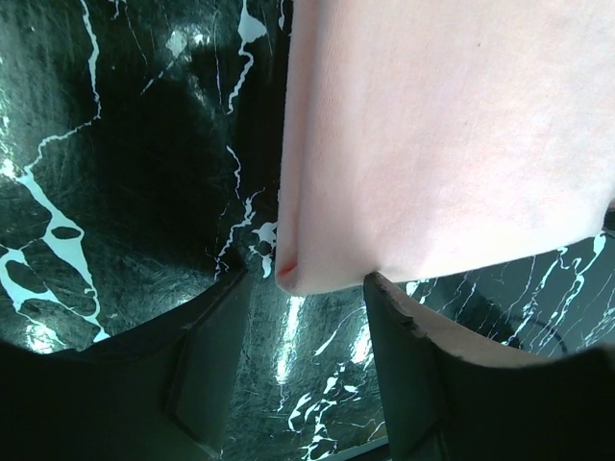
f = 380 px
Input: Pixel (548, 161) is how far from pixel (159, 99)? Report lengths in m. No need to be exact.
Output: 0.15 metres
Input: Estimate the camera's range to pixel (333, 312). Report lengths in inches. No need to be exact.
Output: 7 inches
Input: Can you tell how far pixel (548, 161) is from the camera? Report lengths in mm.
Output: 154 millimetres
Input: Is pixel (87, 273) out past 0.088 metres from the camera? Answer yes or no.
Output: Yes
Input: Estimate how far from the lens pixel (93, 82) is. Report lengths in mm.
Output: 97 millimetres
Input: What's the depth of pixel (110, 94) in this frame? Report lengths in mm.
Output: 100 millimetres
